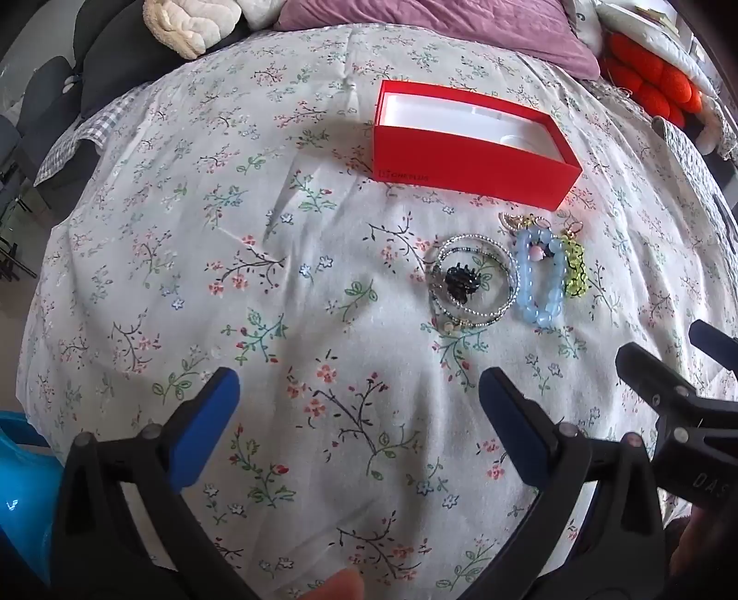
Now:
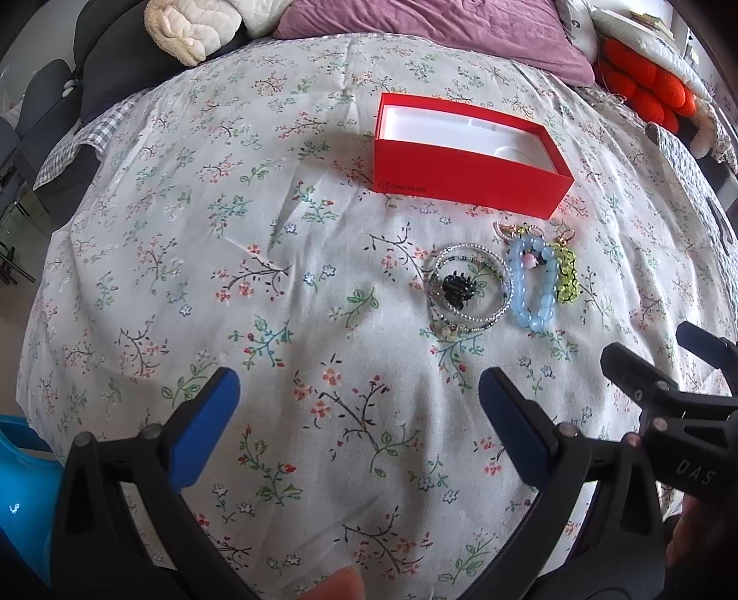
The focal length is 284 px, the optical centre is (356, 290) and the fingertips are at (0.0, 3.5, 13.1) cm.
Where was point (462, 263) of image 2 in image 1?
[466, 254]
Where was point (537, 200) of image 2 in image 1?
[543, 190]
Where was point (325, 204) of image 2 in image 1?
[323, 193]
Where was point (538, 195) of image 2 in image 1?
[545, 186]
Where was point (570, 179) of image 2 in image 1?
[578, 169]
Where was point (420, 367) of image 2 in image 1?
[421, 364]
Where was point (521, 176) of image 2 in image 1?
[528, 165]
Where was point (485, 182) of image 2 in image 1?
[490, 171]
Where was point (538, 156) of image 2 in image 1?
[544, 145]
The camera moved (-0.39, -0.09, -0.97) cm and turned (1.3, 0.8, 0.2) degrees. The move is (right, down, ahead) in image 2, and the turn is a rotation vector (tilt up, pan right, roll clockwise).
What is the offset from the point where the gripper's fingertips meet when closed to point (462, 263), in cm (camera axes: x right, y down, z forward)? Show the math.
Same point in image 1: (466, 254)
Lens distortion: small
With the camera's turn undone = (466, 254) rotated by (-1.3, -0.8, -0.2) degrees = (461, 260)
Shift in y = 260 - 263 = -3 px, too small to triangulate
Depth ~ 20.4 cm
Right of the camera ~ 8.0 cm
Down from the camera ~ -2.1 cm
From the fingertips = (right, down, depth) - fingertips = (8.0, -2.1, 20.4) - (0.0, 3.5, 13.1) = (8.0, -5.6, 7.3) cm
Between the fingers? no
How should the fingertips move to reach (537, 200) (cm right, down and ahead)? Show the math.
Same point in image 1: (543, 190)
Lens distortion: too large to triangulate
Depth ~ 21.1 cm
Right of the camera ~ 16.4 cm
Down from the camera ~ -8.2 cm
From the fingertips = (right, down, depth) - fingertips = (16.4, -8.2, 21.1) - (0.0, 3.5, 13.1) = (16.4, -11.7, 8.0) cm
Between the fingers? no
